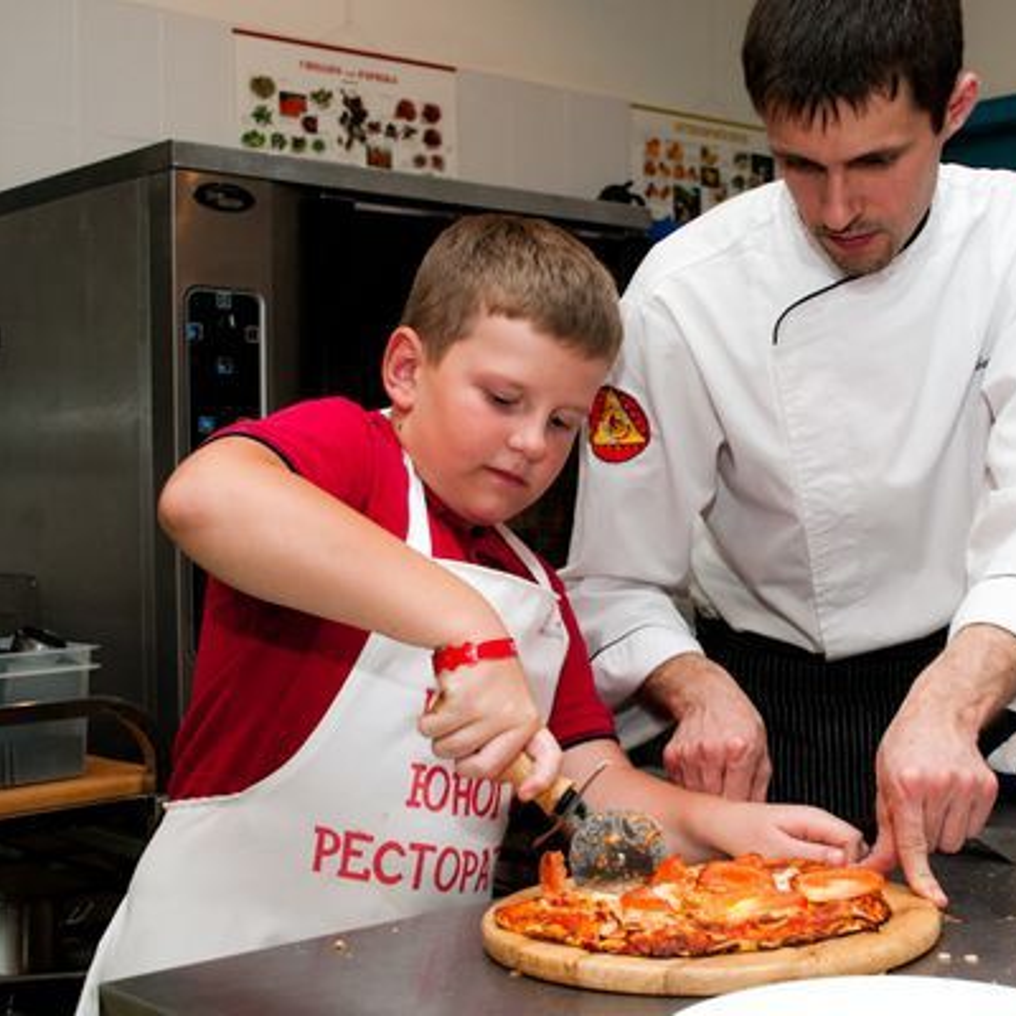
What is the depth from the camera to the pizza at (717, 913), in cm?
109.2
